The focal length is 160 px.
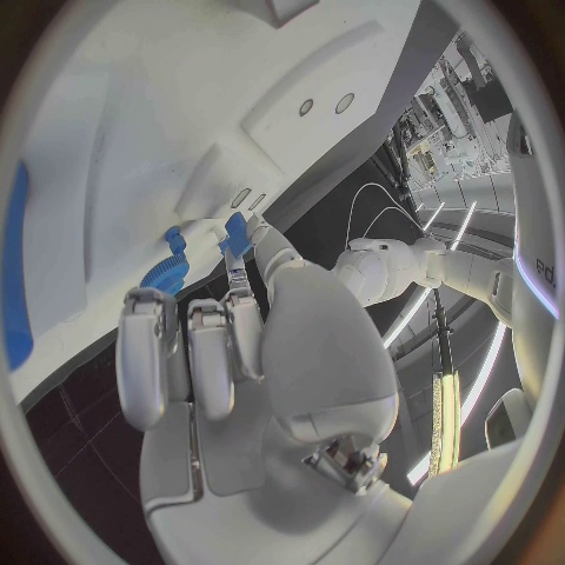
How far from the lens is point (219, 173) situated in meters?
0.095

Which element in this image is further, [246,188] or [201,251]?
[201,251]

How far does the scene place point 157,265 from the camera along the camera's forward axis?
130 mm

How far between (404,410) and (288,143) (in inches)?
111.27

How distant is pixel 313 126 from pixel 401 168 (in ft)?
2.225

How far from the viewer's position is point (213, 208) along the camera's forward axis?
124 millimetres

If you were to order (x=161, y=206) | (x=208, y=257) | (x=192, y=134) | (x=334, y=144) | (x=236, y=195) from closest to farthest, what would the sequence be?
(x=192, y=134), (x=161, y=206), (x=236, y=195), (x=334, y=144), (x=208, y=257)

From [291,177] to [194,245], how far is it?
142 millimetres

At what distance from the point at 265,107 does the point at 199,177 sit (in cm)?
5.3

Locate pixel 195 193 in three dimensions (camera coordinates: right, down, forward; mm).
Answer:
(-55, -48, 93)

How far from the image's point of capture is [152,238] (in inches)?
3.83

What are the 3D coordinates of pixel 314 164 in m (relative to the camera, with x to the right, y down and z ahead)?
(0.057, -0.143, 0.210)

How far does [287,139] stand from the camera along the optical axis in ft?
0.360

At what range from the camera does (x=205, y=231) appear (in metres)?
0.161

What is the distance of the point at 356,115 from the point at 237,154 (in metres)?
0.155

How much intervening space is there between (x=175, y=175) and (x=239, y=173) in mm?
52

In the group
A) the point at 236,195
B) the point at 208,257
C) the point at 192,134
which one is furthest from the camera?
the point at 208,257

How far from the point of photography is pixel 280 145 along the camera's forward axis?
0.369ft

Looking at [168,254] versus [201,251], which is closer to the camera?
[168,254]

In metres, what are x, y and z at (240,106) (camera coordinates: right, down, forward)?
(-0.020, -0.077, 0.065)

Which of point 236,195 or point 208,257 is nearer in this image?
point 236,195

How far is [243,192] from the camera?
0.455 feet

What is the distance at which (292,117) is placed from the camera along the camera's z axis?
8.8cm
